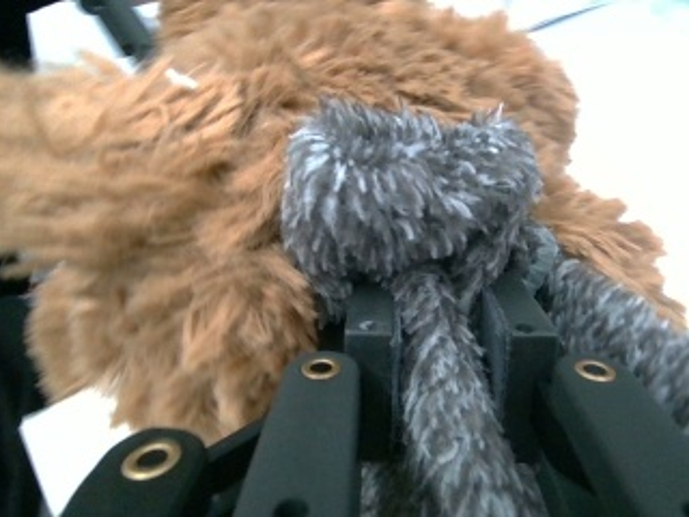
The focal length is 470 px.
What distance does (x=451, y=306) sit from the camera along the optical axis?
84mm

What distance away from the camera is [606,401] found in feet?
0.199

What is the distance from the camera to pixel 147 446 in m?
0.061

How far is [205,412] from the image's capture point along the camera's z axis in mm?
102

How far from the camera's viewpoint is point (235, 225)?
0.105m

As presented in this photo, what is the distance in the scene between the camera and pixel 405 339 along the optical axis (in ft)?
0.268

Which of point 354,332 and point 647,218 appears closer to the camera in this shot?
point 354,332

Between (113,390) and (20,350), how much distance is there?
0.280 m

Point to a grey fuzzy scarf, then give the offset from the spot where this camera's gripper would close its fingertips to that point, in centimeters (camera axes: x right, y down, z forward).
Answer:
(412, 194), offset (-0.5, -1.8, -2.4)

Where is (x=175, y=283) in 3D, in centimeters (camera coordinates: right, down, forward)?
(-3.5, 0.5, 10.1)

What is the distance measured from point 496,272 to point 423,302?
0.018 meters

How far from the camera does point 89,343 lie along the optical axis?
0.107 metres

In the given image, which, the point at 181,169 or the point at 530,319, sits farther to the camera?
the point at 181,169

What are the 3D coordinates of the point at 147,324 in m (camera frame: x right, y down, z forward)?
(-0.042, 0.014, 0.103)

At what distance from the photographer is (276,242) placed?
104 mm

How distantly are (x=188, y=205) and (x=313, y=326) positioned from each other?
0.130 ft

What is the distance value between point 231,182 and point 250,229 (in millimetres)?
16

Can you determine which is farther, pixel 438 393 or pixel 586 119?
pixel 586 119
